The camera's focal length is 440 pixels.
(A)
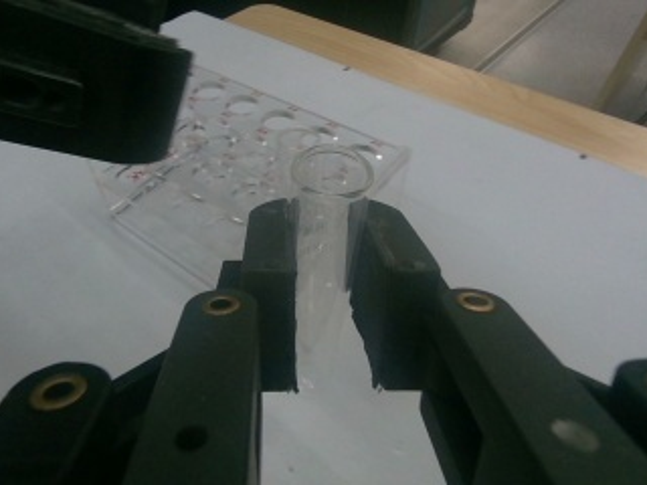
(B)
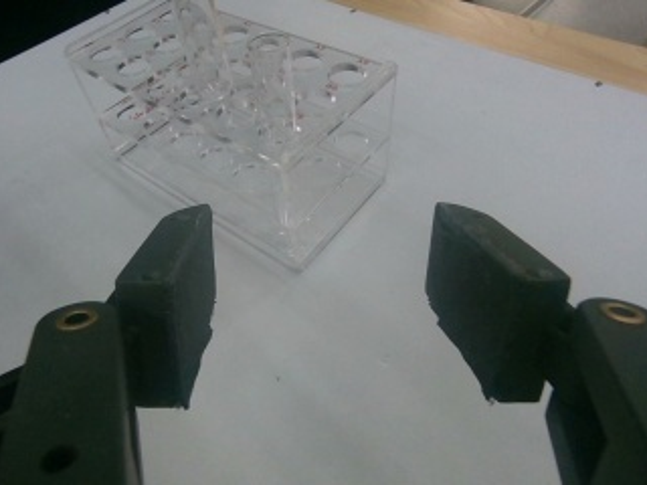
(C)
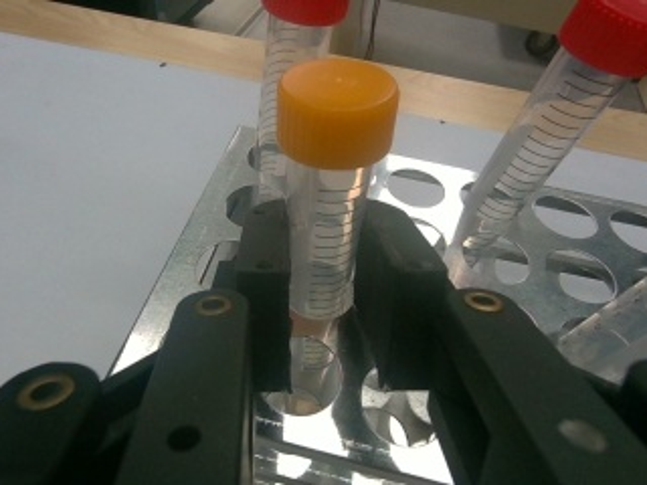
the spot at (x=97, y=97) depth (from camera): 27.8 centimeters
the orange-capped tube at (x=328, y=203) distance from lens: 7.3 centimeters
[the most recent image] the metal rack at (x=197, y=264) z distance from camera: 11.0 centimeters
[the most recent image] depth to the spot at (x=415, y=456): 7.9 centimeters
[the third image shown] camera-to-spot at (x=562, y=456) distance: 4.8 centimeters
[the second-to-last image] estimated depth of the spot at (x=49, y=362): 5.9 centimeters
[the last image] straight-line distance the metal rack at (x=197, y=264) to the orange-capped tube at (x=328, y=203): 5.1 centimeters
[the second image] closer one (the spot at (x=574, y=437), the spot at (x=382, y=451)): the spot at (x=574, y=437)
